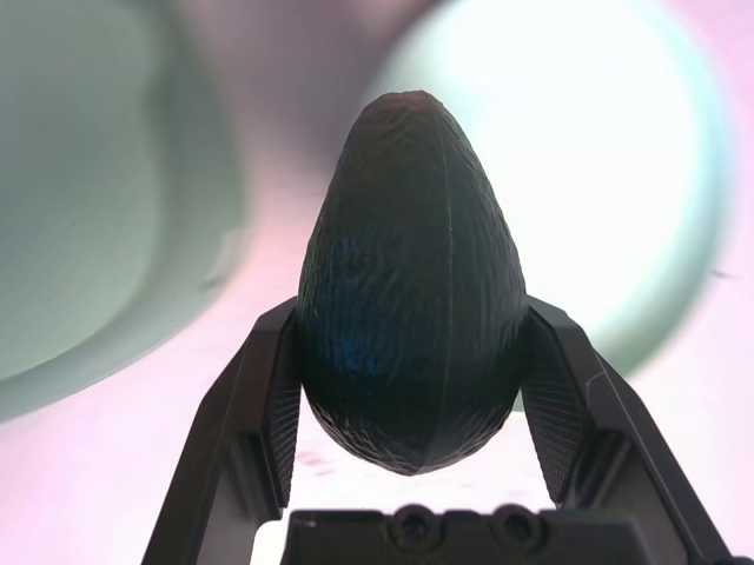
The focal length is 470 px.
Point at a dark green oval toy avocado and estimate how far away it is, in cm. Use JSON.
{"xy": [412, 306], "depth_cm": 8.5}
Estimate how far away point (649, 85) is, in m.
0.206
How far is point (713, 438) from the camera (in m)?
0.271
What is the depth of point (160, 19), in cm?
16.8
